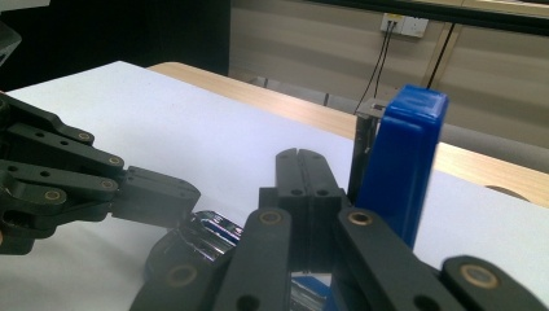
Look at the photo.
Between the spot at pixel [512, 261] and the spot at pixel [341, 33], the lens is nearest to the spot at pixel [512, 261].
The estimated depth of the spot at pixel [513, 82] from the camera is 1.099 metres.
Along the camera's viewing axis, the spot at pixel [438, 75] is 1.203 metres out.
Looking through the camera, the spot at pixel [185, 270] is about 0.054 metres away.
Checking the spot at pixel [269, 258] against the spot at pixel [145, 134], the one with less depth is the spot at pixel [269, 258].
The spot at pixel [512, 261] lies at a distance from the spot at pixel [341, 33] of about 1.258 metres.
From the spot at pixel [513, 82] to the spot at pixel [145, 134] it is 1.371 metres.
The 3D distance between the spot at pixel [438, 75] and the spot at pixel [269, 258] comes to 1.396 metres.
